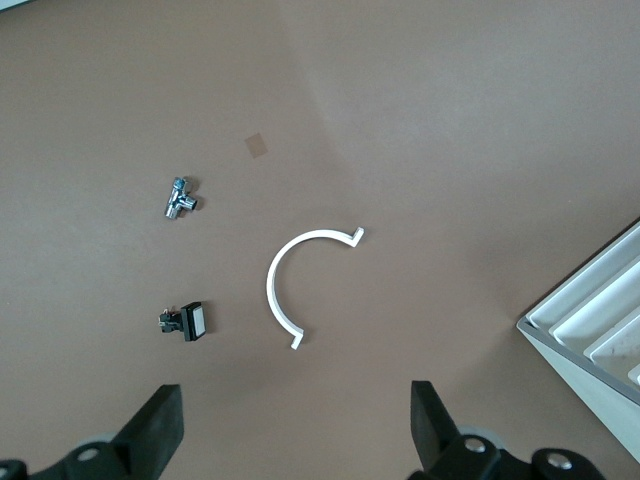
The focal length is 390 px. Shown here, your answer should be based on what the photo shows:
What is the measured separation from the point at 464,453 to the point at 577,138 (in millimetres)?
585

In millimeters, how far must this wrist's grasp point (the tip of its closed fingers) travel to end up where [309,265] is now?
404

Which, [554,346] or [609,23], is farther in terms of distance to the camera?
[609,23]

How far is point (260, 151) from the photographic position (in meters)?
0.551

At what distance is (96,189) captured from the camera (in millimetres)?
559

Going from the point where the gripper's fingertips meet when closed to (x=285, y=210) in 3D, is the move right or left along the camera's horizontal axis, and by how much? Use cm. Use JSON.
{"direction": "left", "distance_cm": 4.4}

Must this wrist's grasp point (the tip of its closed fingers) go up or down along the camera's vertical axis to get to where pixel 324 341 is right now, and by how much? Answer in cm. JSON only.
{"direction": "down", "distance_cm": 8.3}

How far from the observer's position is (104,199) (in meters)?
0.561

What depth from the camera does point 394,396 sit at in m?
0.585

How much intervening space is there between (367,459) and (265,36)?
642 millimetres

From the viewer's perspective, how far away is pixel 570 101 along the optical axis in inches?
21.22

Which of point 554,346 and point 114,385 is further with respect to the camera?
point 114,385

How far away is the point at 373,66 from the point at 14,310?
25.19 inches

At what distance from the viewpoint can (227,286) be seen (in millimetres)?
571

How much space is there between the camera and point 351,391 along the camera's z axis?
58.5 centimetres

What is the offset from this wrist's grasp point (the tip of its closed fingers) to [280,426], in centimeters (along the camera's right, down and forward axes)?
(-5.5, 21.7, 42.8)

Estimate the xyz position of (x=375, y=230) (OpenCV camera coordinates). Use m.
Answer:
(0.076, -0.020, 0.561)

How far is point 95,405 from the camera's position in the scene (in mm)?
592

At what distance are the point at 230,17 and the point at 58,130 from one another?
0.294m

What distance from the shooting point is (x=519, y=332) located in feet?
1.882

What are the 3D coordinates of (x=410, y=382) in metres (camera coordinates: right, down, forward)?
(0.132, 0.208, 0.583)

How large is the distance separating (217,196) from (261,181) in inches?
2.65

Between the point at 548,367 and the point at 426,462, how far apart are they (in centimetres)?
55.6

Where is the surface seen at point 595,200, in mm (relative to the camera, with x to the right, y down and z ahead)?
(391, -63, 552)

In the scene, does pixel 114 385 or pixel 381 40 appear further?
pixel 114 385
